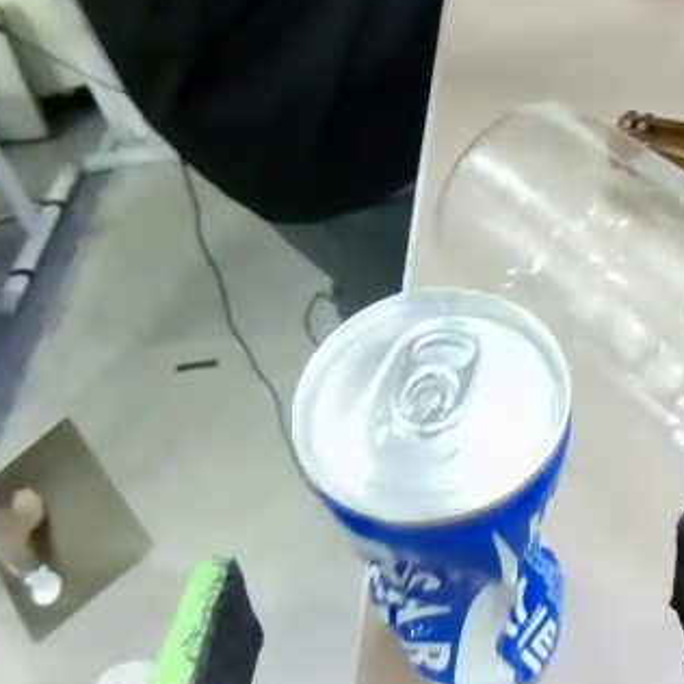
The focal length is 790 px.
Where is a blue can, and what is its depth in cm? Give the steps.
Pixel: (431, 405)
Edges: (315, 488), (549, 499)
Size in pixels = √((549 − 315)² + (499 − 488)²) = 234 px
Physical size ≈ 4.2 cm
Depth = focal length × physical size / size in pixels = 790 × 4.2 / 234 = 14.2 cm
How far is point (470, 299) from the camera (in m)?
0.154
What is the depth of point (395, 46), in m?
0.557
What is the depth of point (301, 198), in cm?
62.0
